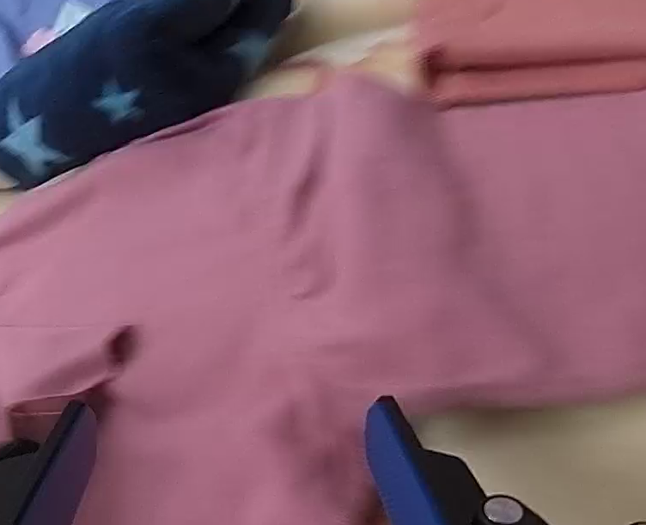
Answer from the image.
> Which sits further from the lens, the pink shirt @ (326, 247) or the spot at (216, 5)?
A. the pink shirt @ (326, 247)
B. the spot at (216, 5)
B
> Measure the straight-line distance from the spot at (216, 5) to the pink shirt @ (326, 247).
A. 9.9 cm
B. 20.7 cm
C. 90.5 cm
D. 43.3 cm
B
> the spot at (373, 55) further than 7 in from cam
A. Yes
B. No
A
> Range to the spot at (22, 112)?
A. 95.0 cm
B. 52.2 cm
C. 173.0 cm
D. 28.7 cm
D
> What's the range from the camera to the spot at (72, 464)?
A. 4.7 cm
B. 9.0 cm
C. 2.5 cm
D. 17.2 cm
B
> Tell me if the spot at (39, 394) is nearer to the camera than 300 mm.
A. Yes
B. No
A
